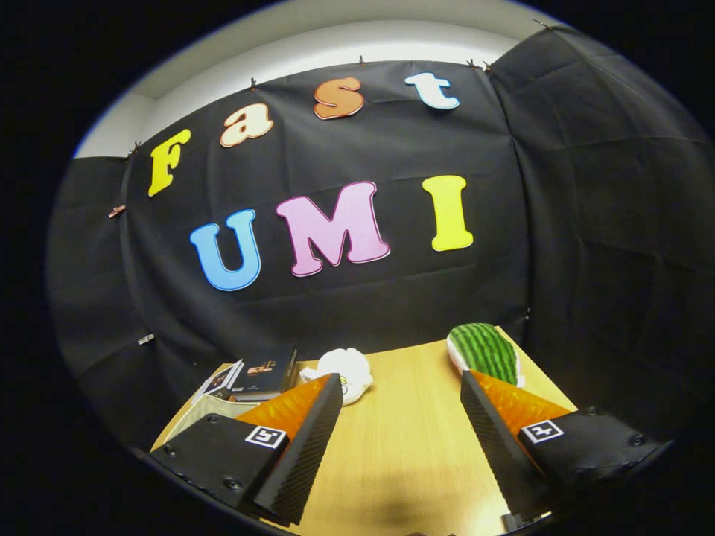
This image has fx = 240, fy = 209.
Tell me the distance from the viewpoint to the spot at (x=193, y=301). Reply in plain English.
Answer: It's roughly 93.2 centimeters from the lens.
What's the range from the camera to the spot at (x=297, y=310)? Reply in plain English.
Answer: 94.0 centimeters, roughly.
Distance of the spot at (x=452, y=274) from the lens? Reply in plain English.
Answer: Looks like 91.1 centimeters.
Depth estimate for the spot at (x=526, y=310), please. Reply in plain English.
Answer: Somewhere near 94.1 centimeters.
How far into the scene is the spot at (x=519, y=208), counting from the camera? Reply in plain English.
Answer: Looks like 86.2 centimeters.
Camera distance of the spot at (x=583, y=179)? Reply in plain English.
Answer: Maybe 49.8 centimeters.
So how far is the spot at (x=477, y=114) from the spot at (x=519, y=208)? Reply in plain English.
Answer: Roughly 53.9 centimeters.
